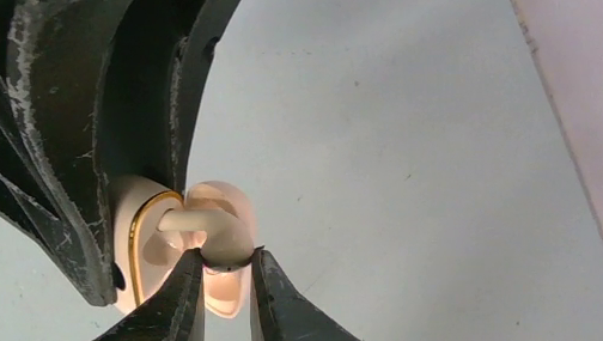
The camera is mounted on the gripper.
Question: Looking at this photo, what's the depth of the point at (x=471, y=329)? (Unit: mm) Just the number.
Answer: 549

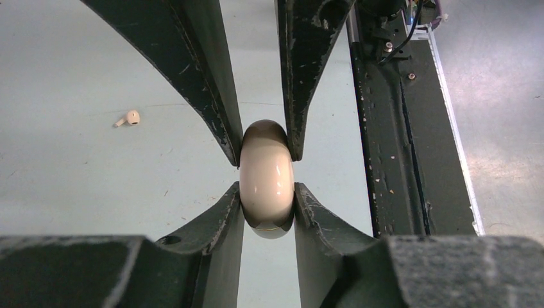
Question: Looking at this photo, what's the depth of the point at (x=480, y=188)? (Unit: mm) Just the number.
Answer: 342

